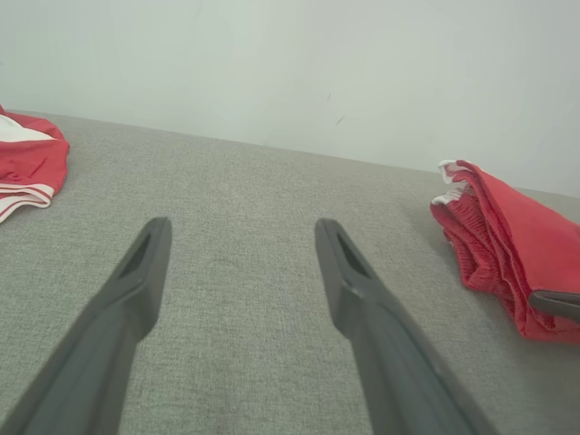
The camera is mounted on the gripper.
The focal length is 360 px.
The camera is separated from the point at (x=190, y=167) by 34 centimetres.
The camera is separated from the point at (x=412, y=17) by 58 centimetres.
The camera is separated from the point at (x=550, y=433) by 22 centimetres.
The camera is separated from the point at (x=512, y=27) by 62 centimetres.
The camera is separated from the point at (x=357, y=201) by 37 centimetres.
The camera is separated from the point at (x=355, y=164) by 47 centimetres.
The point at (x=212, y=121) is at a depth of 61 centimetres.
